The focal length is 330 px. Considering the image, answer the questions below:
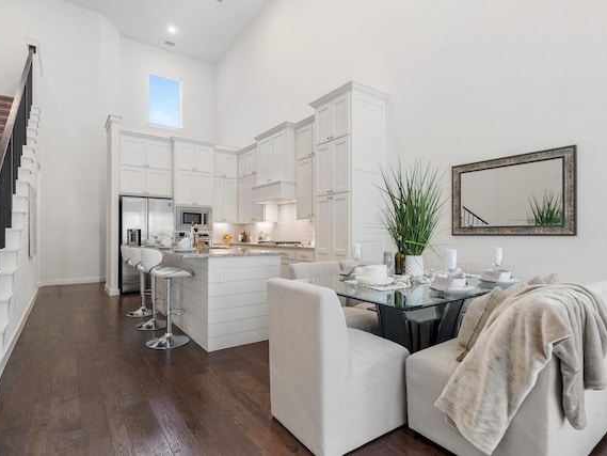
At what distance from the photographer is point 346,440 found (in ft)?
5.23

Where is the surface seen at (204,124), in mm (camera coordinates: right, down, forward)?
(-2750, -2860, 9018)

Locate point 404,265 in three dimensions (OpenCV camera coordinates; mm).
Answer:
(759, 281, 2497)

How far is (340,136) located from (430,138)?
109 centimetres

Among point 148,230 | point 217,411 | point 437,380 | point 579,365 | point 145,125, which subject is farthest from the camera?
point 145,125

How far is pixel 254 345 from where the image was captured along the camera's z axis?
127 inches

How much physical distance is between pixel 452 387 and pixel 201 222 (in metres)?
6.25

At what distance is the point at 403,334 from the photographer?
215cm

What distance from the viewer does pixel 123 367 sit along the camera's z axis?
8.70 feet

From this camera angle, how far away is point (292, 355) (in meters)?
1.70

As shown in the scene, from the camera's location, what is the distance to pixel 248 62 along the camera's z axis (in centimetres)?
782

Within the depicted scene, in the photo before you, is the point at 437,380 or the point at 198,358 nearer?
the point at 437,380

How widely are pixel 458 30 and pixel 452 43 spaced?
5.0 inches

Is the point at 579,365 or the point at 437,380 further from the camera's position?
the point at 437,380

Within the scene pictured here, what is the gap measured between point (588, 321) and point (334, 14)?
563 centimetres

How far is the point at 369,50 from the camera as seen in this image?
4743 millimetres

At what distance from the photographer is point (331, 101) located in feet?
14.7

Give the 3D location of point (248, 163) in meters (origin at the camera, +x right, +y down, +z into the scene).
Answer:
(-1.21, -1.39, 7.10)

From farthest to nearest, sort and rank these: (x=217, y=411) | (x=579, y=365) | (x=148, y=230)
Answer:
(x=148, y=230)
(x=217, y=411)
(x=579, y=365)

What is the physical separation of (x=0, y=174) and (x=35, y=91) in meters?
4.49

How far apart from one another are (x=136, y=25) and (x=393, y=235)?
26.8ft

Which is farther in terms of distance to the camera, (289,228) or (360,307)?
(289,228)

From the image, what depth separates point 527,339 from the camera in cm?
123
